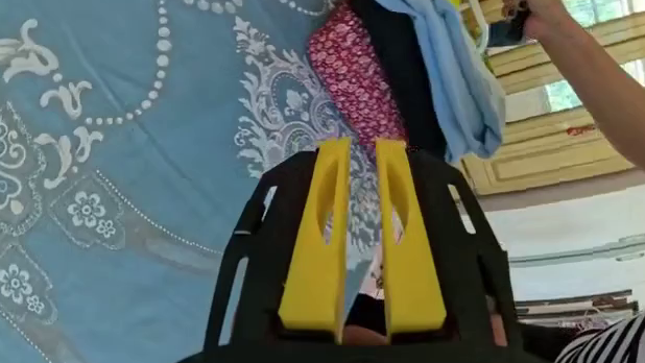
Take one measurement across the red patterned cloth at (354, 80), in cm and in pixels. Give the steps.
Real size: about 10.2 cm
Edges: (328, 91), (381, 69)
Apparent size = sqrt((381 - 328)^2 + (91 - 69)^2) = 57 px
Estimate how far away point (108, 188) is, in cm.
23.6
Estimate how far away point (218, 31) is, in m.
0.378
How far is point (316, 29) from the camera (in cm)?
56.5
